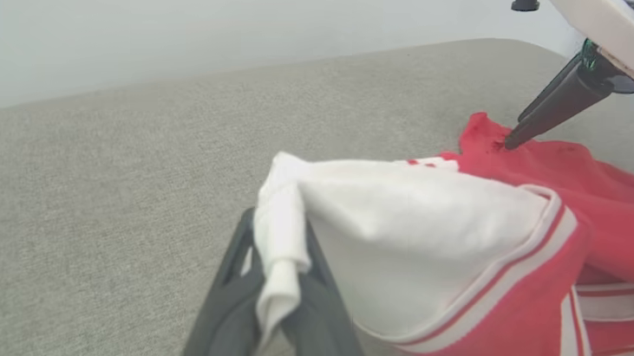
Is the point at (225,225) or is the point at (394,277) the farther one from the camera?

point at (225,225)

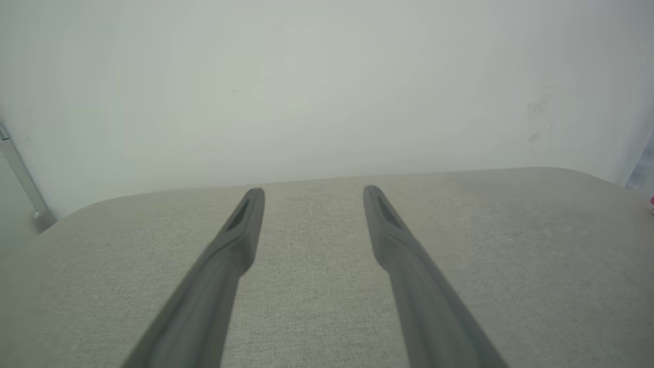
Is the point at (535,326) or is the point at (470,258) the farther one from the camera?

point at (470,258)

